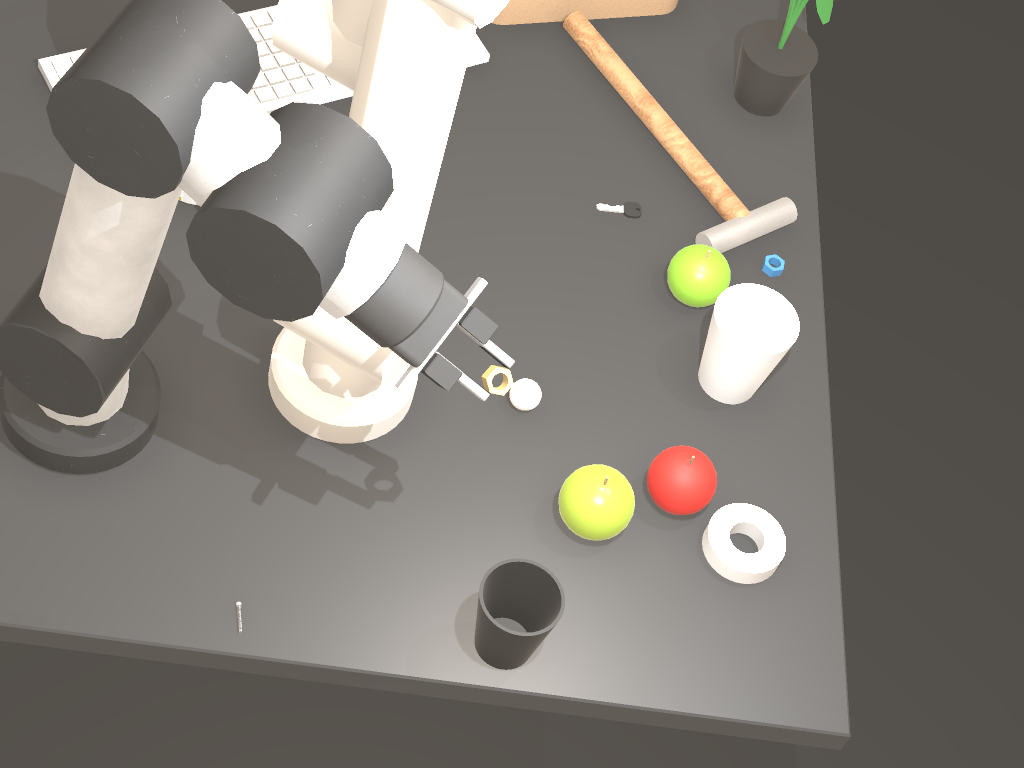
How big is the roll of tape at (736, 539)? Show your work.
Physical size ≈ 7.1 cm
Opposite edges: (707, 525), (779, 561)
Apparent size = √((779 - 707)² + (561 - 525)²) = 80 px
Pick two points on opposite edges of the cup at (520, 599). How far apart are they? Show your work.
Physical size ≈ 9.3 cm
Opposite edges: (514, 668), (525, 559)
Apparent size = √((525 - 514)² + (668 - 559)²) = 110 px
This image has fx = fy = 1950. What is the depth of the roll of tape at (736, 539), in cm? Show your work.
Distance from the camera = focal length × physical size / apparent size = 1950 × 7.1 / 80 = 173.1 cm
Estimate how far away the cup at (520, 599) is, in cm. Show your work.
Distance from the camera = focal length × physical size / apparent size = 1950 × 9.3 / 110 = 164.9 cm
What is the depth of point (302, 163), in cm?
129.6
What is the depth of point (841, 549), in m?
2.91
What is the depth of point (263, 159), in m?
1.30
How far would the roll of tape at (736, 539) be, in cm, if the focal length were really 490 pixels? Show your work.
Distance from the camera = focal length × physical size / apparent size = 490 × 7.1 / 80 = 43.5 cm
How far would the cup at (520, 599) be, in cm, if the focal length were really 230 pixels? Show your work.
Distance from the camera = focal length × physical size / apparent size = 230 × 9.3 / 110 = 19.4 cm
